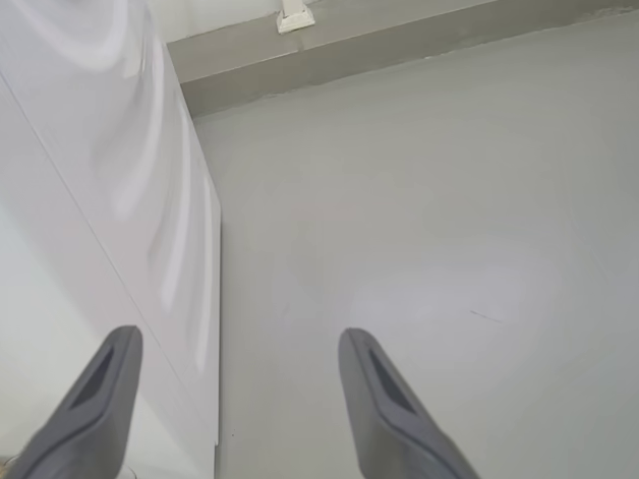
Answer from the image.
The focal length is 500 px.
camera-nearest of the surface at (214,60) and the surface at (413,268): surface at (413,268)
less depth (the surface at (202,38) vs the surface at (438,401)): surface at (438,401)
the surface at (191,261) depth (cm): 50.7
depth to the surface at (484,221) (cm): 67.5
